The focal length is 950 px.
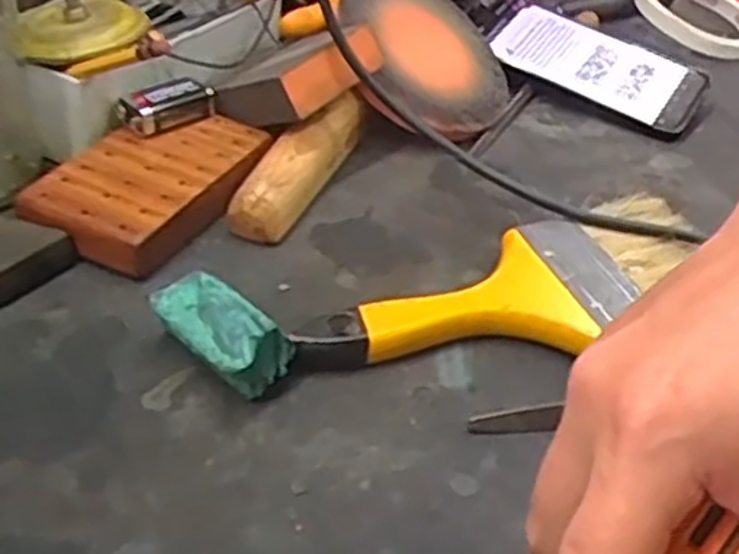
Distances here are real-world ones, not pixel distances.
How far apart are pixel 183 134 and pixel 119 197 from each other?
6.9cm

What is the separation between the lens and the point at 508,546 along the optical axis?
35.4 centimetres

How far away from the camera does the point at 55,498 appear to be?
1.190ft

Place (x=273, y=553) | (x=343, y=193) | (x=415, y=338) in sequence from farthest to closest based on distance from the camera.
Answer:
(x=343, y=193), (x=415, y=338), (x=273, y=553)

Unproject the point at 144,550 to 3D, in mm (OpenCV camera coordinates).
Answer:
(-81, 99, 345)

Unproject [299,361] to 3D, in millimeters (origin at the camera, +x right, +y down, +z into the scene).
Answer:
(-31, 37, 419)

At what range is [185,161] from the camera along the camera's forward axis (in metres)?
0.510

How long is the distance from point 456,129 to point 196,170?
6.57 inches

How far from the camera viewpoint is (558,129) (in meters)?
0.620

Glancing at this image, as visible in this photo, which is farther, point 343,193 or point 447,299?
point 343,193

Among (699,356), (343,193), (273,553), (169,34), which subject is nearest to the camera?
(699,356)

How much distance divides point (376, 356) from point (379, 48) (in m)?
0.203

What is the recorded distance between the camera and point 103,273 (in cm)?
47.0

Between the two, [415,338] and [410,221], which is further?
[410,221]

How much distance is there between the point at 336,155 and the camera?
0.541 m

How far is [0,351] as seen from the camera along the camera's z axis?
424 millimetres

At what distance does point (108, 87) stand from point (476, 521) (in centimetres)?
30.5

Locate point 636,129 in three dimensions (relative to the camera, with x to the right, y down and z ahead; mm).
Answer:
(176, -97, 622)

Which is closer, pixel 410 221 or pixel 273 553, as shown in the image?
pixel 273 553

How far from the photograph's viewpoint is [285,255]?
0.493 meters

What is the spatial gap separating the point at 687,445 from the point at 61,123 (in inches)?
16.75

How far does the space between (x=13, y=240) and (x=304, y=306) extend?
0.142 metres

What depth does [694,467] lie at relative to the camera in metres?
0.215
